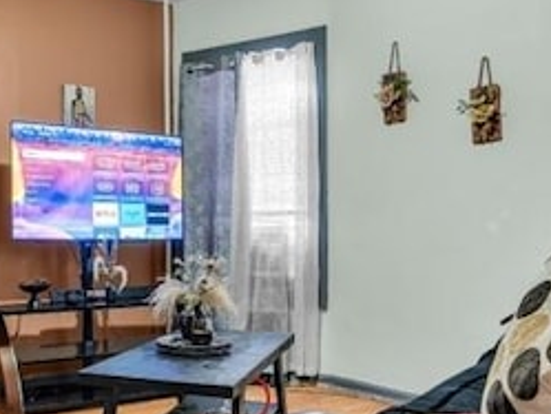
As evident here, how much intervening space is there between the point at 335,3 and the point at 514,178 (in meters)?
1.58

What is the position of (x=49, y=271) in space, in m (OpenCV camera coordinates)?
(-1.48, 0.42, 4.27)

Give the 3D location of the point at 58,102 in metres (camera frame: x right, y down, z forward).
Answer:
(-1.45, -0.71, 4.40)

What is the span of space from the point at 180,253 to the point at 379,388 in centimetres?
155

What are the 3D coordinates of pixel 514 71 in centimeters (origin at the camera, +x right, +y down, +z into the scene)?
(111, -65, 376)

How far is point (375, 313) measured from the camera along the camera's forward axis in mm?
4300

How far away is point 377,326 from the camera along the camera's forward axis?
429 centimetres

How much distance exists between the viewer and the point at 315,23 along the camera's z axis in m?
4.58

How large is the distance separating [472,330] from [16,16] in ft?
10.8

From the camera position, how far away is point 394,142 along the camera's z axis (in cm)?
424

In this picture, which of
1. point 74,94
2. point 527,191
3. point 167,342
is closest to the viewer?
point 167,342

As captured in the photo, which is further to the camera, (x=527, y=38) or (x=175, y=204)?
(x=175, y=204)

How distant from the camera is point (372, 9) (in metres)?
4.33

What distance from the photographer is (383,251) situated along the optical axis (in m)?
4.27

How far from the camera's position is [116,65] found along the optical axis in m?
4.73

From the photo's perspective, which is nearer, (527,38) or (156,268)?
(527,38)

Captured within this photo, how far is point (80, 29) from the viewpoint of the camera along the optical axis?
454 cm

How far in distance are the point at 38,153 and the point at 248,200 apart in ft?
4.81

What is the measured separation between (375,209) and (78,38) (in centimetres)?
224

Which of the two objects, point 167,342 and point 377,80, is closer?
point 167,342

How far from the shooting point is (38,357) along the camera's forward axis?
4108 mm

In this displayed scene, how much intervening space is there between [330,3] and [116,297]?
2281mm

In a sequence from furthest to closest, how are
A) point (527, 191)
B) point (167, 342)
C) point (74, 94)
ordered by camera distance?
point (74, 94), point (527, 191), point (167, 342)
